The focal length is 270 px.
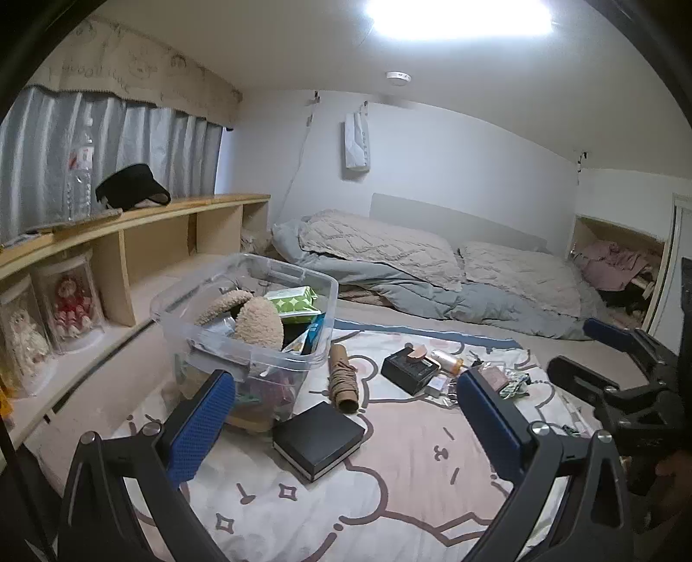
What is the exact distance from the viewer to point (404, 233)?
112.9 centimetres

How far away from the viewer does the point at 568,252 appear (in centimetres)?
128.5

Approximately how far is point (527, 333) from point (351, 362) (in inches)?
31.75

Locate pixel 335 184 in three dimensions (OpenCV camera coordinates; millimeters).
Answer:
(-43, -591, 1315)

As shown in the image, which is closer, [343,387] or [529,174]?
[343,387]

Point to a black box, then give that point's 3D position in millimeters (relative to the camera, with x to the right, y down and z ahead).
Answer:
(317, 439), at (-38, 210, 351)

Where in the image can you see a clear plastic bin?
(242,315)

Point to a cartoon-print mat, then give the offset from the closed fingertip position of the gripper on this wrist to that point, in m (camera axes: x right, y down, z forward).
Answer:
[389,483], offset (0.071, 0.249, 0.196)

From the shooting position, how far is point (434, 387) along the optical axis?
543 mm

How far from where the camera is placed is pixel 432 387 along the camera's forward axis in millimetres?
543

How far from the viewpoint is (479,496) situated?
292mm

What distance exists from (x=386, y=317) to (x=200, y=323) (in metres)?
0.684

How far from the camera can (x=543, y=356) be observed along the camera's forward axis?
0.745m

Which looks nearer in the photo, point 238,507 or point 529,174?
point 238,507

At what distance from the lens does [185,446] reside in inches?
2.58

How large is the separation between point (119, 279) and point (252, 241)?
93.0 cm

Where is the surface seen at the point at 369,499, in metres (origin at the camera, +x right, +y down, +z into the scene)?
(0.037, 0.289, 0.298)

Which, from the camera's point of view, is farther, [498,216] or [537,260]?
[498,216]

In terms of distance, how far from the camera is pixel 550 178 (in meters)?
1.149

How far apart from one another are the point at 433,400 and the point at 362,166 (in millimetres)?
1089

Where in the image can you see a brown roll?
(344, 380)
